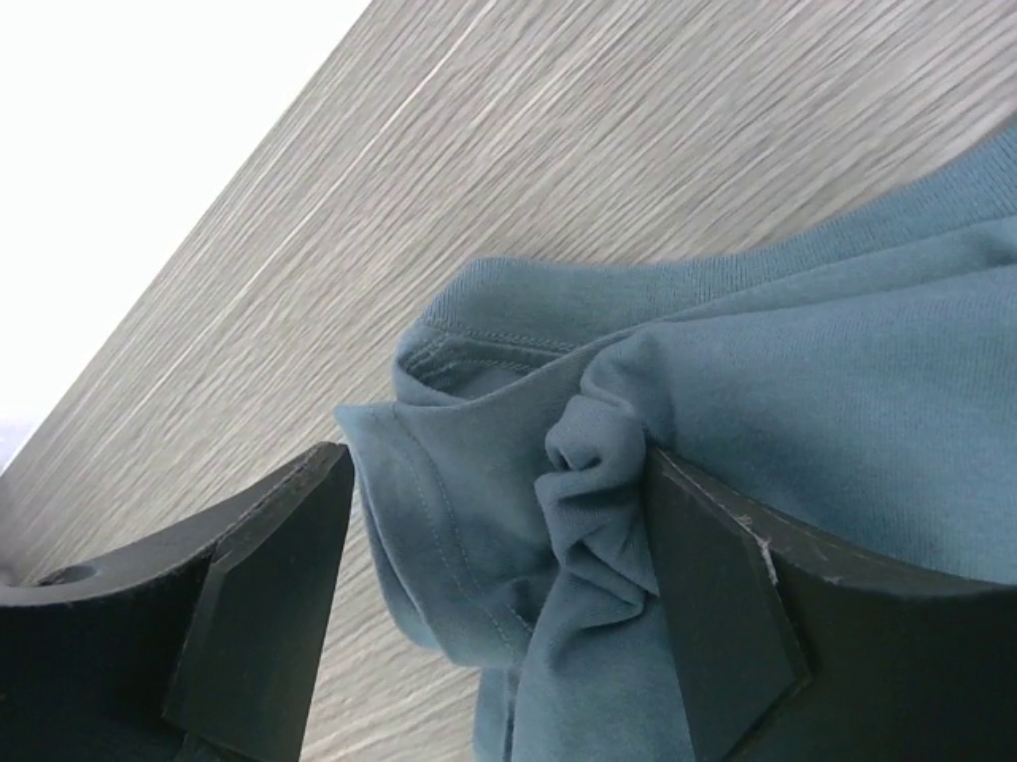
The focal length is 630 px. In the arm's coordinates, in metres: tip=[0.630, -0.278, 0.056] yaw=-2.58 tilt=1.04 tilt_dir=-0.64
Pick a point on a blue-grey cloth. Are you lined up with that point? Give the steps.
Blue-grey cloth: at (828, 369)
Where the gripper would land if it went straight down: (497, 460)
Gap right in the picture ~ 0.072 m
Gap up in the picture ~ 0.020 m
Picture right, in the arm's axes = (cos(yaw), sin(yaw)) = (cos(-2.58), sin(-2.58)) = (-0.846, -0.533)
Picture up, in the arm's axes = (-sin(yaw), cos(yaw)) = (0.533, -0.846)
Move = gap right * picture right + gap up * picture up = 0.072 * (-0.846, -0.533) + 0.020 * (0.533, -0.846) = (-0.050, -0.055) m
New position = tip + move = (0.630, -0.278) + (-0.050, -0.055) = (0.580, -0.333) m
Distance to move = sqrt((-0.050)**2 + (-0.055)**2) = 0.074 m
Lined up (within 0.02 m)? 0.074 >= 0.02, so no
